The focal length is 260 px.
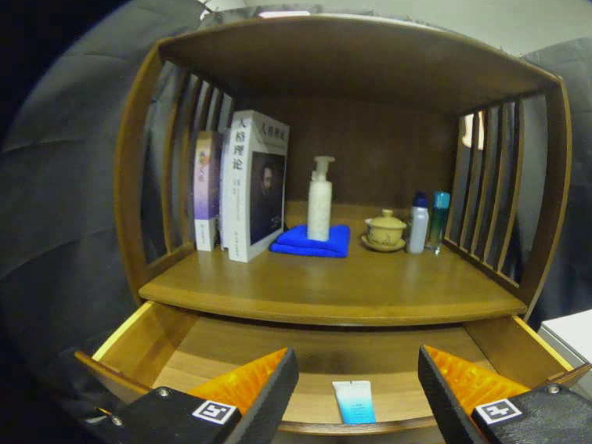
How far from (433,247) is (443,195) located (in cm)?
12.8

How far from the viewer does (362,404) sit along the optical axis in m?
0.21

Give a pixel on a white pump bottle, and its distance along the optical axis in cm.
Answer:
[319,199], 48.8 cm

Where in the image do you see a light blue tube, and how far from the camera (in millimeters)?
(354,402), 213 millimeters

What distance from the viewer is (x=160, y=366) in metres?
0.27

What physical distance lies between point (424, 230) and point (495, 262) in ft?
0.51

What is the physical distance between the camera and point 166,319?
1.031ft

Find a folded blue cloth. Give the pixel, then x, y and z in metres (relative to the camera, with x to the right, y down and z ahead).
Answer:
(312, 247), at (0.029, 0.052, 0.453)

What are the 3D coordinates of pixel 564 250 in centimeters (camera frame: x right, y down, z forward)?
(109.8, 11.0, 61.8)

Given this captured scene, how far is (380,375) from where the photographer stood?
26.6 centimetres

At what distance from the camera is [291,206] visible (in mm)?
607

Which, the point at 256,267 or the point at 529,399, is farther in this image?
the point at 256,267

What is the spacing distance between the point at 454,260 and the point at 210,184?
1.588 ft

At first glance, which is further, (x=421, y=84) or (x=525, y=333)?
(x=421, y=84)

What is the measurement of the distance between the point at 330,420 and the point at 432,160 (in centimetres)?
61.8

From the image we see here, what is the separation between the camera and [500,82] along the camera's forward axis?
0.792 ft

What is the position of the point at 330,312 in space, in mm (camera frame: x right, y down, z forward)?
(35, 113, 265)

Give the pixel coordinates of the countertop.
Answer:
(334,287)

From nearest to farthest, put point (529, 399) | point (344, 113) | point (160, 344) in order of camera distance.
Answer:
point (529, 399)
point (160, 344)
point (344, 113)

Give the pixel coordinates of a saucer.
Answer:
(384, 248)

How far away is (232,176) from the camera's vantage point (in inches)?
15.34

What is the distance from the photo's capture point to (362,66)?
33.4cm
